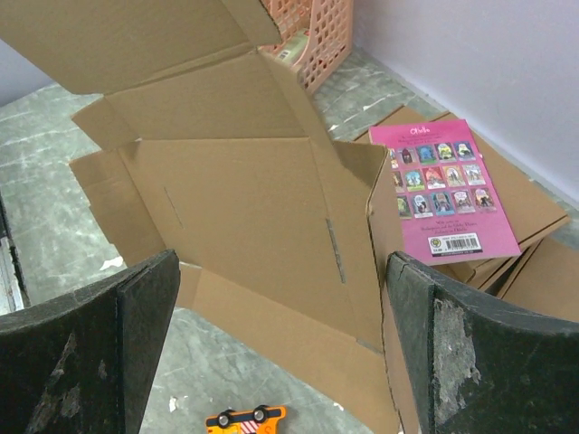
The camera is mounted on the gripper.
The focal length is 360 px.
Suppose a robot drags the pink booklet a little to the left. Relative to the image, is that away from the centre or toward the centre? toward the centre
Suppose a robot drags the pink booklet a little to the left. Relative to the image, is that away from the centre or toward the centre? toward the centre
